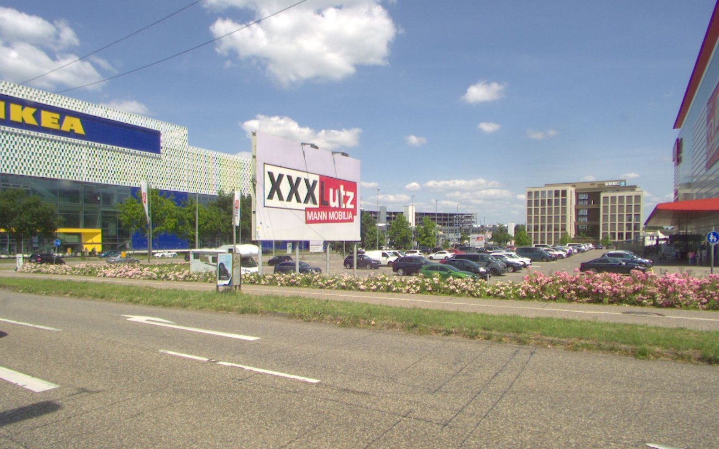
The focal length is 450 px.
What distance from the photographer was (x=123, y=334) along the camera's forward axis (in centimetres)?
783

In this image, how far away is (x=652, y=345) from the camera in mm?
6575

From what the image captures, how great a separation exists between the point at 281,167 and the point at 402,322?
12014 millimetres

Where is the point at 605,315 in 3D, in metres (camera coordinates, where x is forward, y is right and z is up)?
(9.55, 5.18, -1.85)

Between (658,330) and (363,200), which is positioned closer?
(658,330)

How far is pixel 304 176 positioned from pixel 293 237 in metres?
2.78

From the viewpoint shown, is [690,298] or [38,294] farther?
[38,294]

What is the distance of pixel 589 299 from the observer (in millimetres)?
11456

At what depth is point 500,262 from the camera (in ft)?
129

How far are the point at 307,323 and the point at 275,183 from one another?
10.4m

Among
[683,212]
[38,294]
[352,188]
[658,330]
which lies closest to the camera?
[658,330]

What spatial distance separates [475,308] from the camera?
10.6 meters

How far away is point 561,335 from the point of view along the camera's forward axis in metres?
7.28

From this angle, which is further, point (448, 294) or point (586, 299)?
point (448, 294)

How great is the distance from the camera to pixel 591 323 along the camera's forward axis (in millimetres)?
8090

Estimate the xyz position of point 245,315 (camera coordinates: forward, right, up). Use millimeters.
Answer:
(10193, -2678, -2036)

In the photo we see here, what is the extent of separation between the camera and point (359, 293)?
13.9m

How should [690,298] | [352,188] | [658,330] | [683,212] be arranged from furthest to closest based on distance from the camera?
[683,212], [352,188], [690,298], [658,330]

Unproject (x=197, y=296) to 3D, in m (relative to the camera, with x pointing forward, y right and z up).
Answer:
(11.94, -4.43, -1.90)

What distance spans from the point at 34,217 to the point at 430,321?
3223 inches

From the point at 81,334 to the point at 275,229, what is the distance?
1114cm

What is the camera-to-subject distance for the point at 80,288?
48.9 feet

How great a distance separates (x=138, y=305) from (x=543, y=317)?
10.1m
